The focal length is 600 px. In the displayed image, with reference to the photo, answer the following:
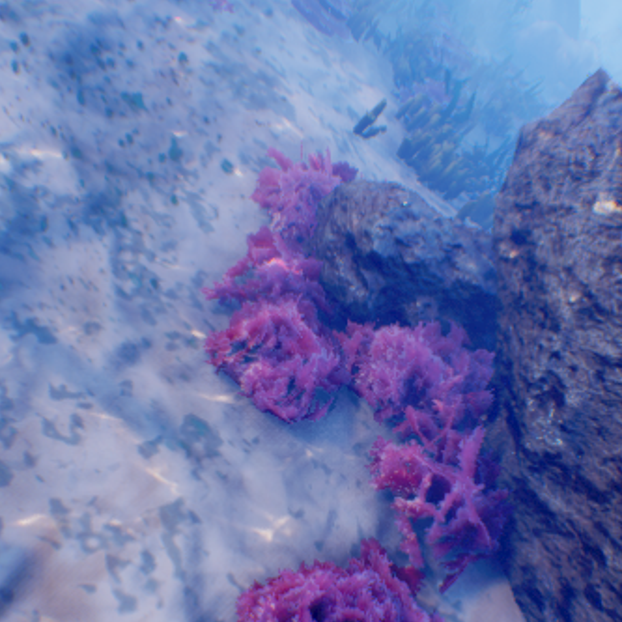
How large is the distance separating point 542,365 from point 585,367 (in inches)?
15.1

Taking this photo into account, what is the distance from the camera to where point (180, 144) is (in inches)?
312

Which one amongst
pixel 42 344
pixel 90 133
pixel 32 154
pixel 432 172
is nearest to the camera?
pixel 42 344

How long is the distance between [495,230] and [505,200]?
34cm

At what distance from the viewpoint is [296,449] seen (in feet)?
17.6

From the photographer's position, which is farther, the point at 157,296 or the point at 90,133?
the point at 90,133

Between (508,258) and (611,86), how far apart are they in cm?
177

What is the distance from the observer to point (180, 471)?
15.5 feet

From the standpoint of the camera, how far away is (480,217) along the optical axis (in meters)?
11.1

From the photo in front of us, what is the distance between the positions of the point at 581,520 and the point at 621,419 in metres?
0.86

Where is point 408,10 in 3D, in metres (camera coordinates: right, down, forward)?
(2.67, -7.78, 17.54)

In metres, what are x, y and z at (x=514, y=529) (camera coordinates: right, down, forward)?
(1.88, 2.02, 5.14)

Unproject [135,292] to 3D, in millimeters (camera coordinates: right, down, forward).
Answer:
(-1669, -123, 5959)

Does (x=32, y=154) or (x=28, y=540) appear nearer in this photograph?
(x=28, y=540)

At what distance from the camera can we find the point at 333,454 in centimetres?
545

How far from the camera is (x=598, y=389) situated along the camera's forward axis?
183 inches

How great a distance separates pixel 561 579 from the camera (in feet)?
15.2

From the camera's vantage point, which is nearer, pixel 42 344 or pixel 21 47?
pixel 42 344

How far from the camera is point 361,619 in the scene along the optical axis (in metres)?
3.92

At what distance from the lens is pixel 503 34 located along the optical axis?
22822 millimetres

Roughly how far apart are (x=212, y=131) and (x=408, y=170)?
396cm

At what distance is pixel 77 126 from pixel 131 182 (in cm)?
93

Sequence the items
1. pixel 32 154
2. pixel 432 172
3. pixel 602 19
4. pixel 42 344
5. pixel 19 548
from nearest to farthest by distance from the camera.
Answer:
pixel 19 548 < pixel 42 344 < pixel 32 154 < pixel 432 172 < pixel 602 19
